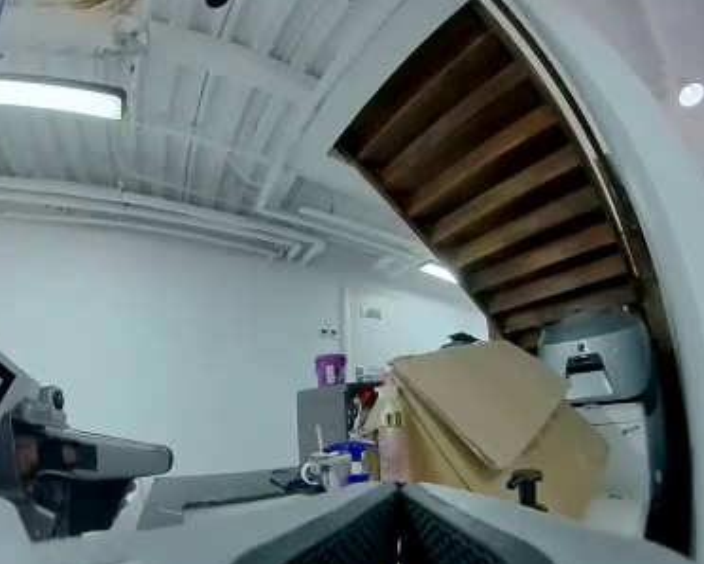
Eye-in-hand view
Q: In the actual world, the spot at <619, 279> is how far from the spot at <330, 224>? Reply in plain English.
A: My estimate is 2.34 m.
Q: Of the spot at <330, 224> and the spot at <545, 449>, which lies nearer to the camera? Reply in plain English.
A: That would be the spot at <545, 449>.
Q: Measure the straight-line distance from the spot at <296, 387> to the spot at <447, 409>. Reply in plain English.
A: My estimate is 2.37 m.
Q: Please estimate how far the spot at <545, 449> lies from the spot at <405, 163>. Reply in plain English.
A: About 1.83 m, straight-line.
Q: Figure out whether the spot at <405, 163> or the spot at <296, 387> is nearer the camera. Reply in plain English.
A: Pretty sure it's the spot at <405, 163>.
Q: Report the depth value at the spot at <447, 409>. Reply in plain English.
A: About 0.39 m.
Q: I need to know which of the spot at <619, 279> and the spot at <655, 387> is farther from the camera. Reply in plain English.
A: Probably the spot at <619, 279>.
